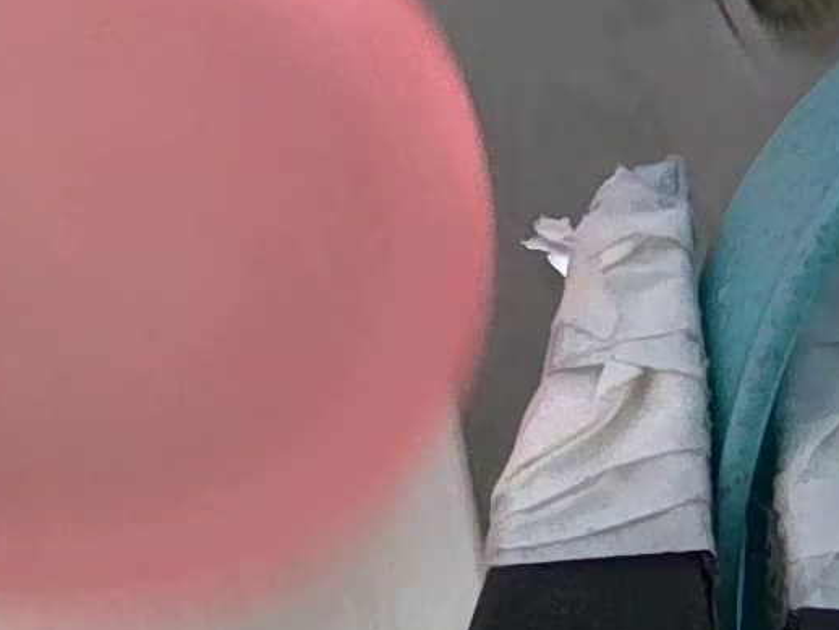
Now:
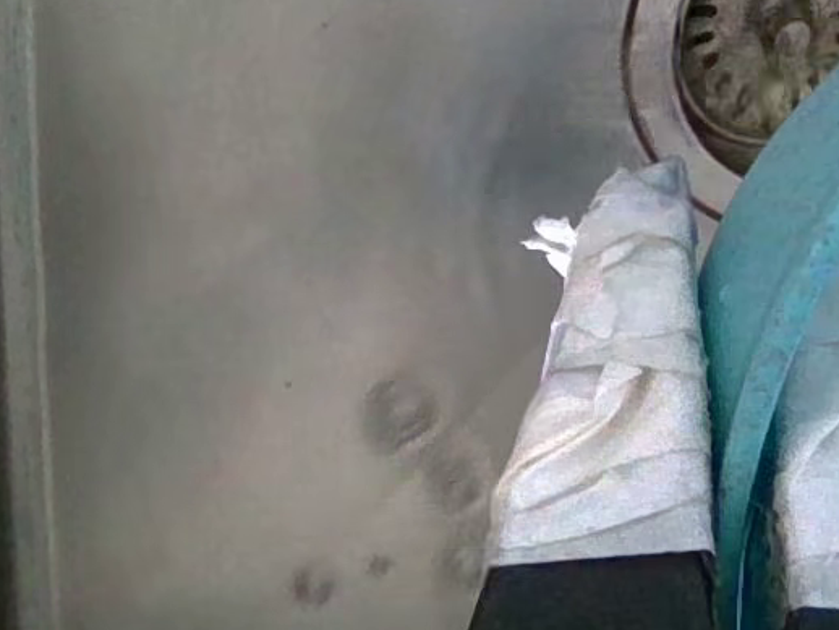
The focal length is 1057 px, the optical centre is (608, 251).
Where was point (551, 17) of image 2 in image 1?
out of view
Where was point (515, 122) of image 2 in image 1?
[657, 40]
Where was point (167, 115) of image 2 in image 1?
[469, 69]
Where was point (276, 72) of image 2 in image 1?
[523, 34]
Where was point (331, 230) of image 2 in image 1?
[567, 121]
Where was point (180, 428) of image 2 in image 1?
[501, 256]
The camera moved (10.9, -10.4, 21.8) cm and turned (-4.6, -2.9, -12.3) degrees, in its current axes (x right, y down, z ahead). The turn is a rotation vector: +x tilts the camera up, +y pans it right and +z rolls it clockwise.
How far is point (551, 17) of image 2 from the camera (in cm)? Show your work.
Match in image 1: out of view, so can't triangulate
Estimated depth ≈ 32.0 cm
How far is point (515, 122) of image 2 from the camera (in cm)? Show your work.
Match in image 1: (657, 40)
Lens distortion: small
With the camera's turn undone = (657, 40) rotated by (4.6, 2.9, 12.3) degrees = (766, -29)
Shift in x = 766 − 515 = 251 px
Pixels from centre = 766 − 608 = 158 px
Depth = (focal length × move right − pixels from centre × move ahead) ÷ shift = (1057 × 10.9 − 158 × 21.8) ÷ 251 = (11521.3 − 3444.4) ÷ 251 = 8076.9 ÷ 251 = 32.2 cm
